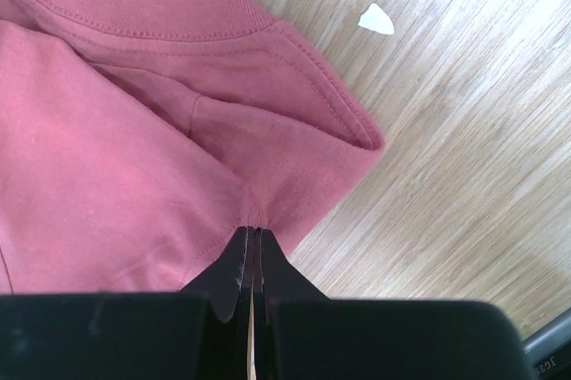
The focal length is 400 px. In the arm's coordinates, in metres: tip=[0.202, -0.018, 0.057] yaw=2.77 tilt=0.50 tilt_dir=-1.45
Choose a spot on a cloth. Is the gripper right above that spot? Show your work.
Cloth: at (88, 152)
Where the gripper would land: (276, 195)
Error right in the picture ≈ -0.089 m
Error up in the picture ≈ 0.017 m
Picture right, in the arm's axes = (cos(yaw), sin(yaw)) = (cos(2.77), sin(2.77)) = (-0.932, 0.363)
Picture up, in the arm's axes = (-sin(yaw), cos(yaw)) = (-0.363, -0.932)
Move = error right × picture right + error up × picture up = -0.089 × (-0.932, 0.363) + 0.017 × (-0.363, -0.932) = (0.077, -0.048) m
Target = tip + move = (0.202, -0.018) + (0.077, -0.048) = (0.279, -0.066) m
Distance to move = √(0.077² + (-0.048)²) = 0.091 m
Lined up (within 0.02 m)? 0.091 ≥ 0.02, so no
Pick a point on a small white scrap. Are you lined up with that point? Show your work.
Small white scrap: at (376, 17)
Where the gripper would land: (276, 195)
Error right in the picture ≈ 0.035 m
Error up in the picture ≈ 0.076 m
Picture right, in the arm's axes = (cos(yaw), sin(yaw)) = (cos(2.77), sin(2.77)) = (-0.932, 0.363)
Picture up, in the arm's axes = (-sin(yaw), cos(yaw)) = (-0.363, -0.932)
Move = error right × picture right + error up × picture up = 0.035 × (-0.932, 0.363) + 0.076 × (-0.363, -0.932) = (-0.060, -0.058) m
Target = tip + move = (0.202, -0.018) + (-0.060, -0.058) = (0.142, -0.076) m
Distance to move = √((-0.060)² + (-0.058)²) = 0.083 m
Lined up (within 0.02 m)? 0.083 ≥ 0.02, so no
